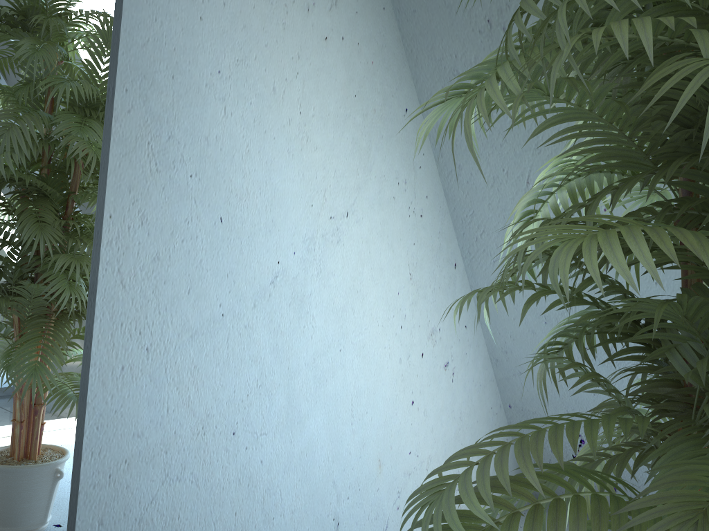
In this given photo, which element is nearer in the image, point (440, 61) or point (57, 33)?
point (57, 33)

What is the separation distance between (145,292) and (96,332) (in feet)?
0.43

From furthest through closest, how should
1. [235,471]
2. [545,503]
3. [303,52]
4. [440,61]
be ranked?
1. [440,61]
2. [303,52]
3. [235,471]
4. [545,503]

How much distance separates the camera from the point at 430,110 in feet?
6.72

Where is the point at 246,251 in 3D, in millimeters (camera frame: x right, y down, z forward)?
(-263, -35, 1503)

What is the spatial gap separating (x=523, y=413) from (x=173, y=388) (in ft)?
5.65

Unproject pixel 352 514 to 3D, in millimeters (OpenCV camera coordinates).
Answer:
(-7, 762, 1874)

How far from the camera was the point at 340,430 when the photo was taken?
1812 millimetres

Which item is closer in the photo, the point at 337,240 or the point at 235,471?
the point at 235,471

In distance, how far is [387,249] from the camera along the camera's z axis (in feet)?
6.41

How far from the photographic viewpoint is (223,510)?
4.86ft

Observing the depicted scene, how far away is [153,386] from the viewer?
4.32 feet

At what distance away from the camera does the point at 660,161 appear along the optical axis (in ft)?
2.88

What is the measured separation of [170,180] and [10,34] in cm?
39

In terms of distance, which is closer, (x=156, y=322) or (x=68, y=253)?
(x=68, y=253)

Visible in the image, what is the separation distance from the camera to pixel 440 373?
2243mm

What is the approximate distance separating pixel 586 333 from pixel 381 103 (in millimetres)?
1156

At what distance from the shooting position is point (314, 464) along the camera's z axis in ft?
5.68

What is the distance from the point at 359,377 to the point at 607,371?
3.20 ft

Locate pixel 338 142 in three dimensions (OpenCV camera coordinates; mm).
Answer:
(-46, -350, 1747)

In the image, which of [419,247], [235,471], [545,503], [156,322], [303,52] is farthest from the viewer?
[419,247]

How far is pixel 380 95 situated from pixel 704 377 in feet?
4.70

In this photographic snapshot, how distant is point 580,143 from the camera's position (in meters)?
0.90
